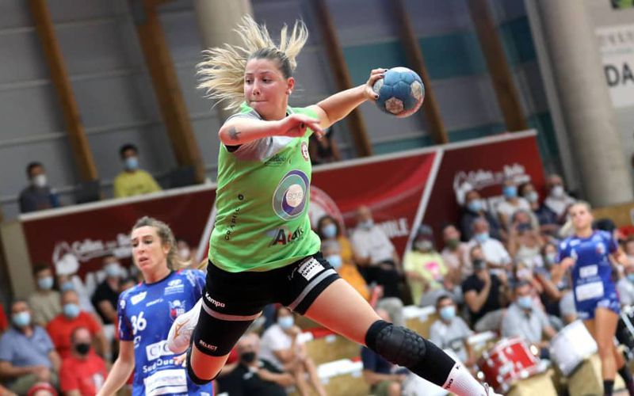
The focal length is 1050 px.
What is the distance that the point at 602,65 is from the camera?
1744 cm

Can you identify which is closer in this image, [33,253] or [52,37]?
[33,253]

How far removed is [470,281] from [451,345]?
125cm

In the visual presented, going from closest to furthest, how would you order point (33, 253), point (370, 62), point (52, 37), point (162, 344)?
point (162, 344) < point (33, 253) < point (52, 37) < point (370, 62)

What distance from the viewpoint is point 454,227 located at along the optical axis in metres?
13.7

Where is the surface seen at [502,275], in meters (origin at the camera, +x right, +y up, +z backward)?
(2.17, -0.90, -12.26)

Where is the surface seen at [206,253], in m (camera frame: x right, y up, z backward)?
(-1.29, -0.64, -12.27)

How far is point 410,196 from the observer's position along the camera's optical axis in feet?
46.9

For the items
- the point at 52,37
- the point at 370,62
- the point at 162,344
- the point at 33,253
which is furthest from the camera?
the point at 370,62

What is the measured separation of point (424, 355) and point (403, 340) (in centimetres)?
12

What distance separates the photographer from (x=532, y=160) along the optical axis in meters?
16.0

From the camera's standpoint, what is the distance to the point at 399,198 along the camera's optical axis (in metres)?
14.1

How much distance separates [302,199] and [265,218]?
20cm

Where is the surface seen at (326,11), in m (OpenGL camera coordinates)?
(0.16, 3.09, -17.36)

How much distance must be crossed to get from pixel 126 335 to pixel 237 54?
1.72 m

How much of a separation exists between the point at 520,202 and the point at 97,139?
609 centimetres

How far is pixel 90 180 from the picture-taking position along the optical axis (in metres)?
13.8

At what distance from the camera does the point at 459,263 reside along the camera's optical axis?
41.8 feet

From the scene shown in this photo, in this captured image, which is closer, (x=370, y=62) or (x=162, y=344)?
(x=162, y=344)

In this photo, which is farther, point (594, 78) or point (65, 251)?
point (594, 78)

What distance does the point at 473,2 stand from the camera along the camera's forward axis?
63.0ft

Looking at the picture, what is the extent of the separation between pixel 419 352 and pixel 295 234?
753 millimetres

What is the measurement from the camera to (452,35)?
19.0 m
